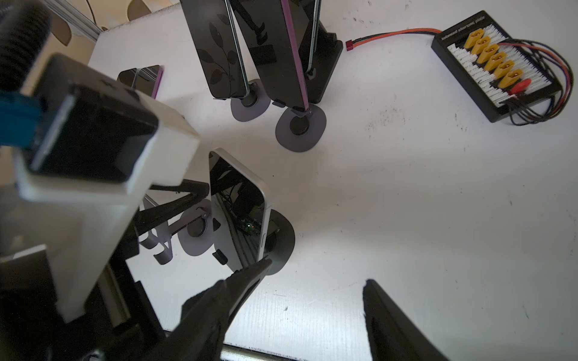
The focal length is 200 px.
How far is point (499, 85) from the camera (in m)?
0.248
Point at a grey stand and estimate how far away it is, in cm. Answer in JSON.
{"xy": [299, 129], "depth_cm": 32.8}
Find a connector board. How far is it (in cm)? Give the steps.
Location: (488, 66)
Opposite edges: (461, 22), (526, 104)
Apparent size = sqrt((526 - 461)**2 + (104 - 22)**2) = 105 px
True size ~ 13.8 cm
Depth = focal length * true size / apparent size = 200 * 13.8 / 105 = 26.3 cm
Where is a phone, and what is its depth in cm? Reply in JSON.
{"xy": [207, 14], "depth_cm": 26.4}
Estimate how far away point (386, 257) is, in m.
0.248
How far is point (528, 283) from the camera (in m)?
0.203
